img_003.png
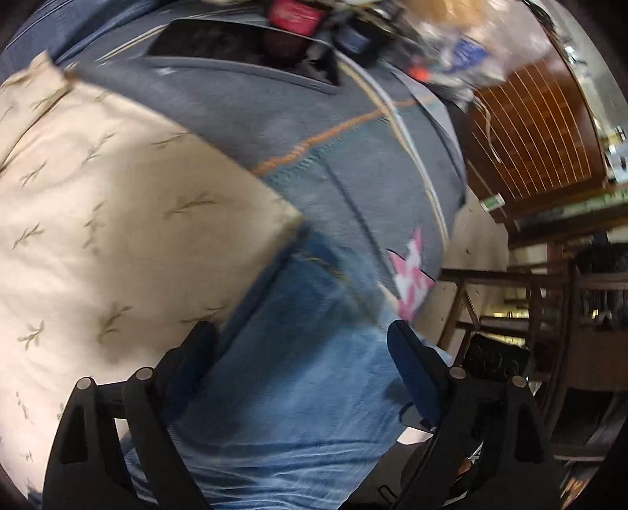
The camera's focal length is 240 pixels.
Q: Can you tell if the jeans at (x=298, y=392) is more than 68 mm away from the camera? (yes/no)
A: yes
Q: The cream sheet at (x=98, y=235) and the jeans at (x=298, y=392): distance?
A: 146 mm
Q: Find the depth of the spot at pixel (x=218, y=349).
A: 113 mm
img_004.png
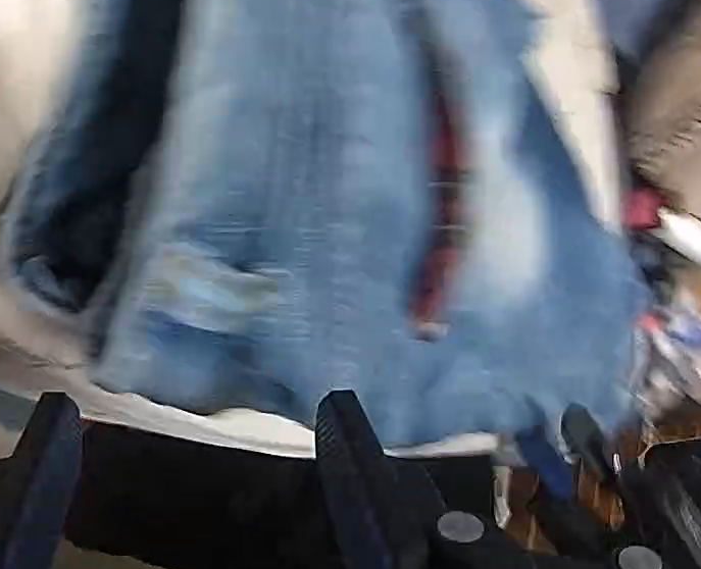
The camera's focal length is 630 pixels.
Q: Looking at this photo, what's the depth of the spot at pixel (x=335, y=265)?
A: 174 mm
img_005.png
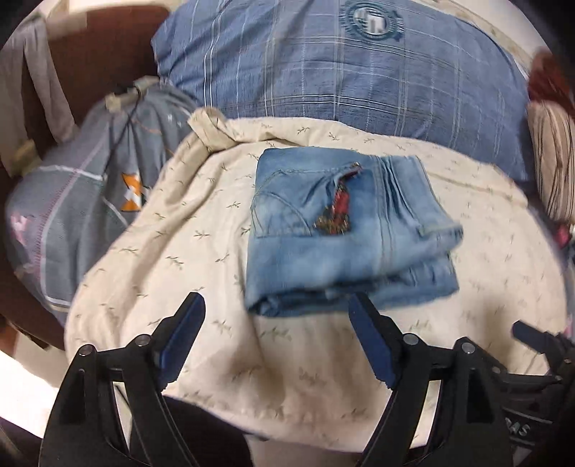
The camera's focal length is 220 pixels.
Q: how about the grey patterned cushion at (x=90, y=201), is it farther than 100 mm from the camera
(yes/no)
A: yes
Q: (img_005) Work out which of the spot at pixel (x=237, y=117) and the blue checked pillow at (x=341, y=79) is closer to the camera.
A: the blue checked pillow at (x=341, y=79)
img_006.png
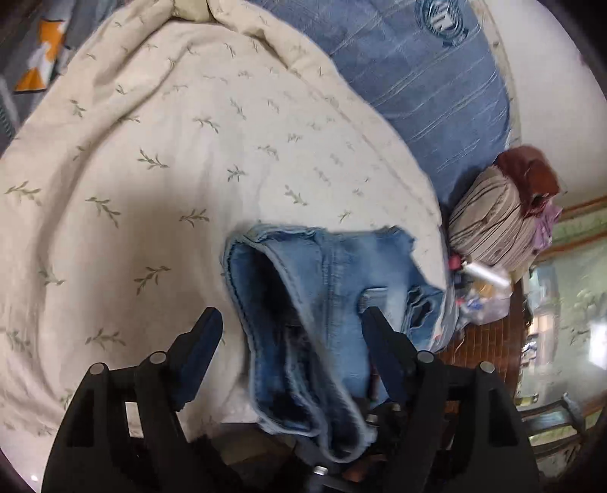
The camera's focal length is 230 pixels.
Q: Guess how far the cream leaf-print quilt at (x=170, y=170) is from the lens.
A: 144 mm
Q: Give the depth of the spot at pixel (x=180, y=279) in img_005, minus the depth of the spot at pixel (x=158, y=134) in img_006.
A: 82 mm
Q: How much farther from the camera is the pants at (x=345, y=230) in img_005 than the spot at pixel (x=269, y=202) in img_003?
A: 41 mm
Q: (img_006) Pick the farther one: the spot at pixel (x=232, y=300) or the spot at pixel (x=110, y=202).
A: the spot at pixel (x=232, y=300)
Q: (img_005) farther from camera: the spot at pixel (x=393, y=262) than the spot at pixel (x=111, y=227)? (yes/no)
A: no
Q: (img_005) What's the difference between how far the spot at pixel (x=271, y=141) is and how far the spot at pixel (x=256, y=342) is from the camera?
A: 230 mm
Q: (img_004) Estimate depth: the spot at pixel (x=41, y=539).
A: 79 mm
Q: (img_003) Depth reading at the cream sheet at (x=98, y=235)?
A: 94 mm
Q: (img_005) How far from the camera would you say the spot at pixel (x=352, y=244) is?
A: 162 mm
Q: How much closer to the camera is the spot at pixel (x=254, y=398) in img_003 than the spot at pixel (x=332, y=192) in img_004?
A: 51 mm
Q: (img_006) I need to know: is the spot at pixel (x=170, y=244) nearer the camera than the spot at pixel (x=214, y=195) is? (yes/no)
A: yes
